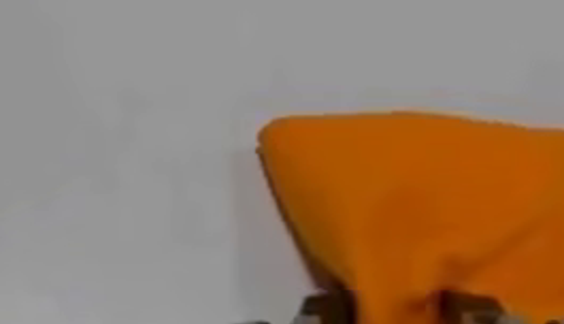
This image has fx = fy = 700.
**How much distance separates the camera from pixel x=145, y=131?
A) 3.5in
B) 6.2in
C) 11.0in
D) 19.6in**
C

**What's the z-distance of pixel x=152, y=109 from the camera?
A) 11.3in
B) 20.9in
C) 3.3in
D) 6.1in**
A

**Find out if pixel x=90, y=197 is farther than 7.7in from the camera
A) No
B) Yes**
B

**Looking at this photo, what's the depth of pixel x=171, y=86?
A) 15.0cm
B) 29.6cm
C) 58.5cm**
B

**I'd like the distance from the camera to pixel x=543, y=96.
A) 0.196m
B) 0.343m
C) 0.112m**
B

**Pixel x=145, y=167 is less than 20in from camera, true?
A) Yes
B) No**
A

